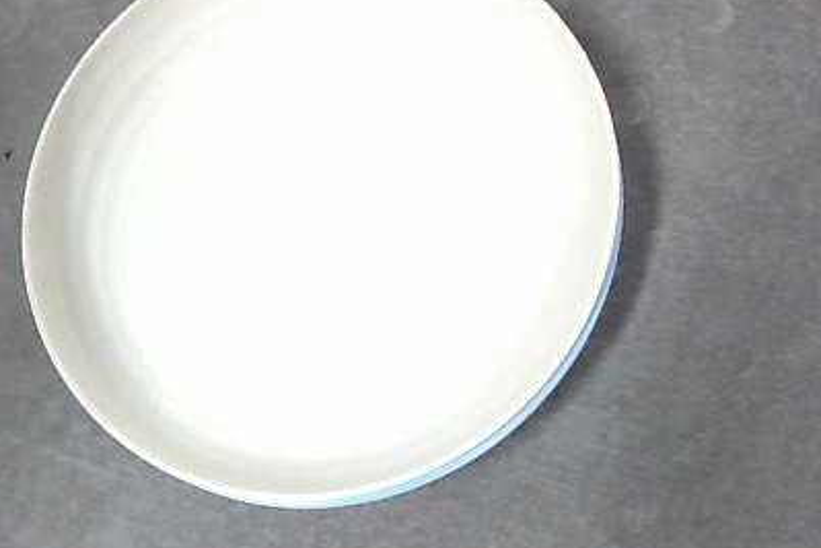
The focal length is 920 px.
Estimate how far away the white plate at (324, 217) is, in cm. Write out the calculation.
True size: about 21.4 cm
Opposite edges: (25, 215), (620, 215)
Size in the image = 620 - 25 = 595 px
Distance from the camera = focal length * true size / size in the image = 920 * 21.4 / 595 = 33.1 cm
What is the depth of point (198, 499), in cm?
33.3
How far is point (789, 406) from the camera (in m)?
0.29
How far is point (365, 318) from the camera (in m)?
0.33
